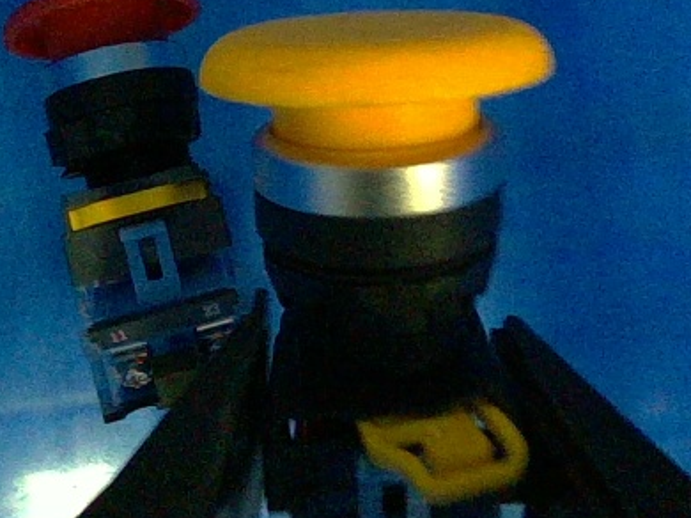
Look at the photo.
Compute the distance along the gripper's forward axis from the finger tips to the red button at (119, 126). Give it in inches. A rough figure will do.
Still 2 inches.

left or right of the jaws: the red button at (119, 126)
Should be left.

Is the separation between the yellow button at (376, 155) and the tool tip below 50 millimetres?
yes

